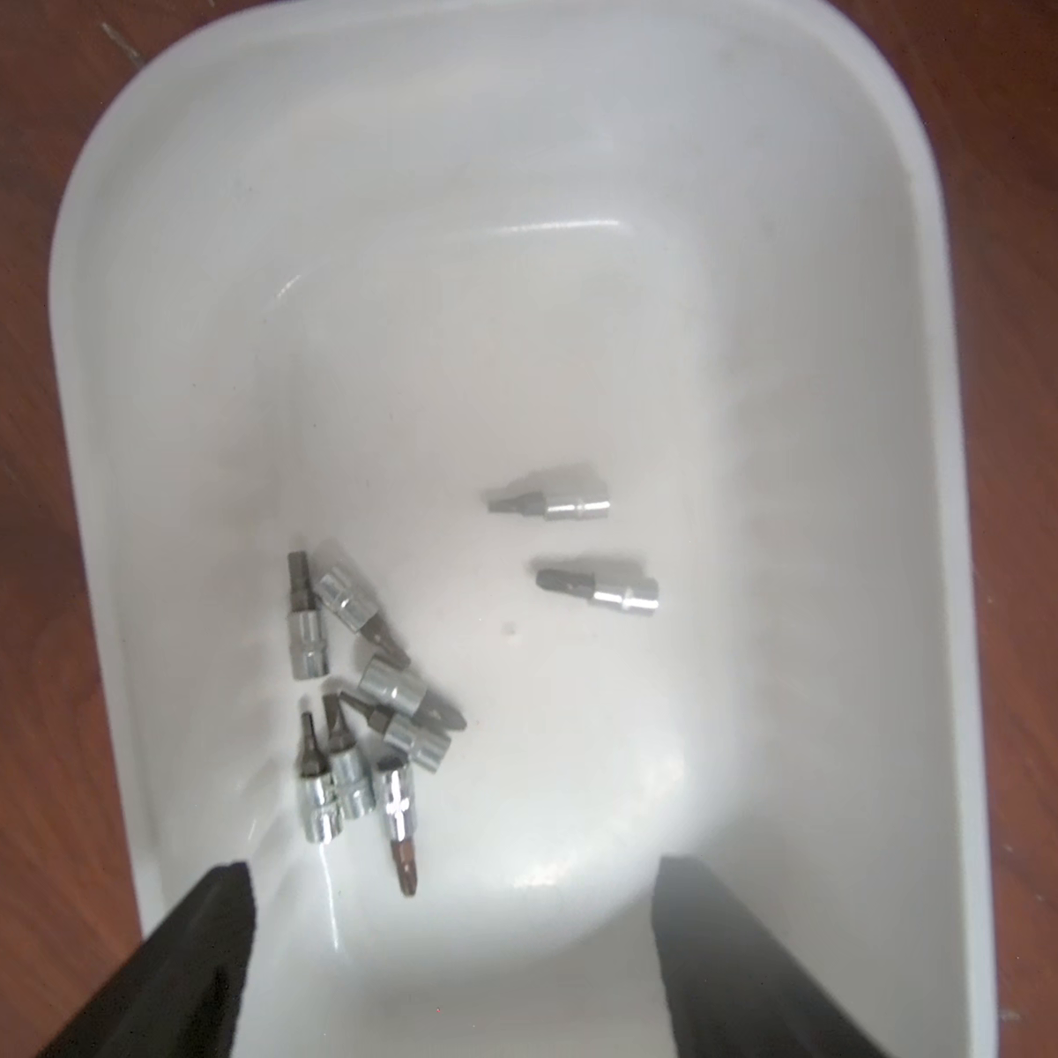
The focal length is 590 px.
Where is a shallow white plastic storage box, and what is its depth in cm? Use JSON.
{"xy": [450, 248], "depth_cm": 17.2}
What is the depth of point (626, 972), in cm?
18.0
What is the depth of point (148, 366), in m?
0.141
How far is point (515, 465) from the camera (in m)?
0.176
